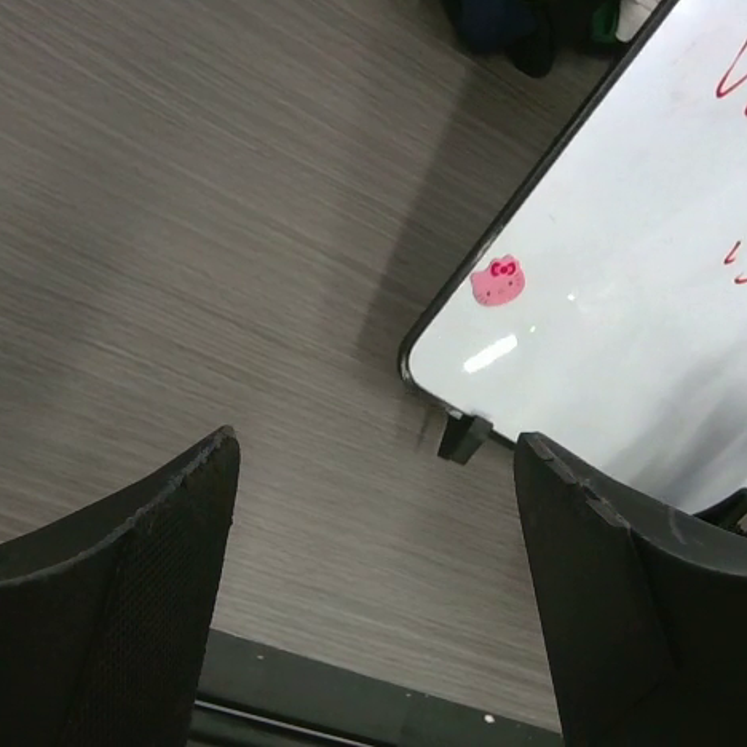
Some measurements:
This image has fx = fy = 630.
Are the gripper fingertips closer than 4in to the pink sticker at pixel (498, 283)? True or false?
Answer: false
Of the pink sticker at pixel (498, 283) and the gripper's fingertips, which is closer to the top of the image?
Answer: the pink sticker at pixel (498, 283)
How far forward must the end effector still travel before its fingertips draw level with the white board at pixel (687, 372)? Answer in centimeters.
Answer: ~14.9cm
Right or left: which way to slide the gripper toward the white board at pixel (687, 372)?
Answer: right
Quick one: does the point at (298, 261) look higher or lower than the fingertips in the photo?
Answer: higher
